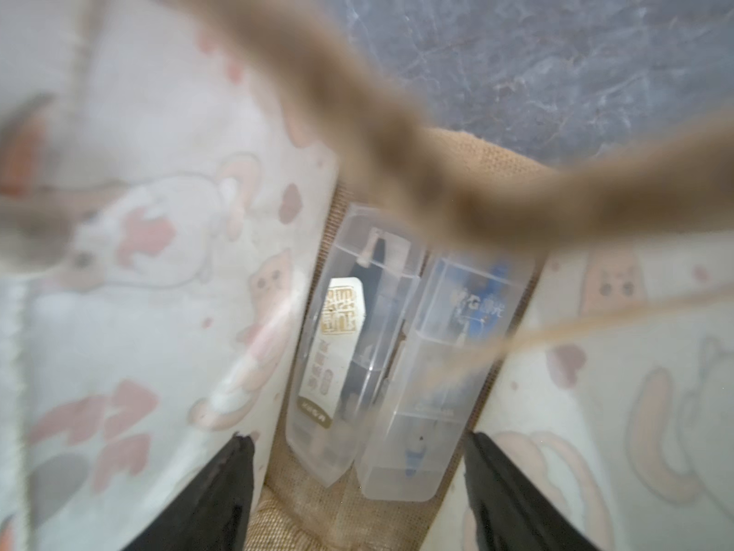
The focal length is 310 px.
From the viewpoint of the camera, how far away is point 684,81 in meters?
0.13

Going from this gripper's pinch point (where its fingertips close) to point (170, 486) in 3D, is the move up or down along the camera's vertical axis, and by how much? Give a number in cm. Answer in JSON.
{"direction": "down", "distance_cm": 1.8}

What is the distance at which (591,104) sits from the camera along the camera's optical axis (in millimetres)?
134

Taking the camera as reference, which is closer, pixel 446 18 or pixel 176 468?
pixel 176 468

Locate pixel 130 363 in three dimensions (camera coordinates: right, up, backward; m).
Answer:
(-0.066, -0.023, -0.084)

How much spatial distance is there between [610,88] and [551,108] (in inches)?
0.89

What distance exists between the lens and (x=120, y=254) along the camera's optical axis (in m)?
0.07

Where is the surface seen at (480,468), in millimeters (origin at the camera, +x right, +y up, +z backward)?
(31, -50, -87)

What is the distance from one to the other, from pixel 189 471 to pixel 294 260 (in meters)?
0.08

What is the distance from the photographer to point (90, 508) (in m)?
0.08

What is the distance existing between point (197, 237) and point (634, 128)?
0.568 ft

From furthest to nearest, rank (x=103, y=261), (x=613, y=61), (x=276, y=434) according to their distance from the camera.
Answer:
(x=276, y=434) > (x=613, y=61) > (x=103, y=261)

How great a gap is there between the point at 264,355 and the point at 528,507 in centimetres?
10.3

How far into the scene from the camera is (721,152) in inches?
4.90

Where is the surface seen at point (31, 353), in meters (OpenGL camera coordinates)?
(-0.071, -0.015, -0.063)

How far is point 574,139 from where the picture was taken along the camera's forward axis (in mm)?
136

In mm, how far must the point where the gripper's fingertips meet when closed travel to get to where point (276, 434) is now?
94

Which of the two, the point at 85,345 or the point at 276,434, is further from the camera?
the point at 276,434

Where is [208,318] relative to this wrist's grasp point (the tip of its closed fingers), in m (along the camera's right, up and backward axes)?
(-0.052, 0.037, -0.008)

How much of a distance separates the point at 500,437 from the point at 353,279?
8.6 centimetres

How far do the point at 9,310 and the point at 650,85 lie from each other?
8.36 inches

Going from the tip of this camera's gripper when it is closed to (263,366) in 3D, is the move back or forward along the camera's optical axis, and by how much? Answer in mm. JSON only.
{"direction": "forward", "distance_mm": 37}

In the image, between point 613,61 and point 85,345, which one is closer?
point 85,345

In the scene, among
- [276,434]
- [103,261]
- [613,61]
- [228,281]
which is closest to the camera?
[103,261]

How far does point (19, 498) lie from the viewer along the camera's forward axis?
0.225 ft

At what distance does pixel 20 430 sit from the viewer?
6.6cm

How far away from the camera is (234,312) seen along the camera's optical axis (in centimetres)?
11.2
